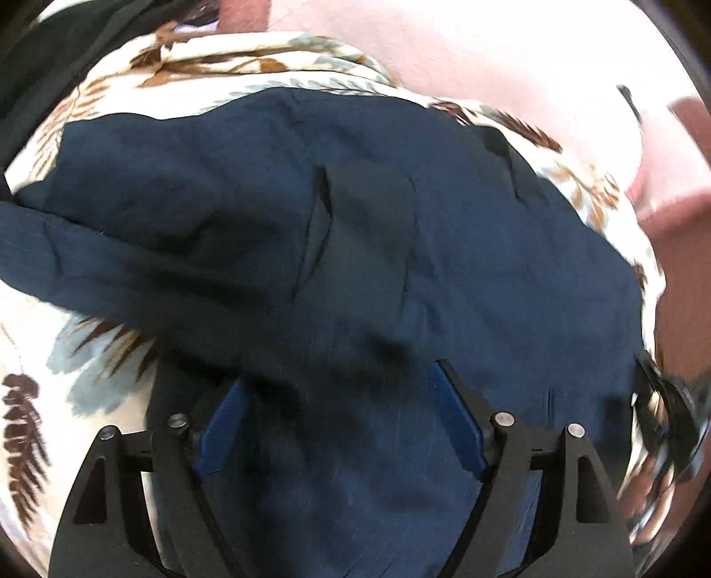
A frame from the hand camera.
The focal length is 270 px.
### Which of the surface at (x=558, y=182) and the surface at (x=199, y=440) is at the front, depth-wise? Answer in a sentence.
Weighing the surface at (x=558, y=182) against the surface at (x=199, y=440) for camera distance, the nearer is the surface at (x=199, y=440).

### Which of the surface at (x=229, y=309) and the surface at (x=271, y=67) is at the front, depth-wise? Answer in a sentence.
Weighing the surface at (x=229, y=309) against the surface at (x=271, y=67) for camera distance, the nearer is the surface at (x=229, y=309).

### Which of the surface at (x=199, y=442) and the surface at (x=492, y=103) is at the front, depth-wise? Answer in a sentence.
Weighing the surface at (x=199, y=442) against the surface at (x=492, y=103) for camera distance, the nearer is the surface at (x=199, y=442).

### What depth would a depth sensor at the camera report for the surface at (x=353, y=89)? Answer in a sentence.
Along the camera's viewing axis, the surface at (x=353, y=89) is 230 millimetres out.

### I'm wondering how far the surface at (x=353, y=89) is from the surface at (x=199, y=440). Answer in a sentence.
The Euclidean distance from the surface at (x=199, y=440) to the surface at (x=353, y=89) measures 310 millimetres.

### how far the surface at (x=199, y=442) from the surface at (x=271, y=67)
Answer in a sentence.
A straight line from the surface at (x=199, y=442) to the surface at (x=271, y=67) would be 312 millimetres long.

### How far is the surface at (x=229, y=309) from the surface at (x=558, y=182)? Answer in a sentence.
The distance from the surface at (x=229, y=309) to the surface at (x=558, y=182) is 416 millimetres.

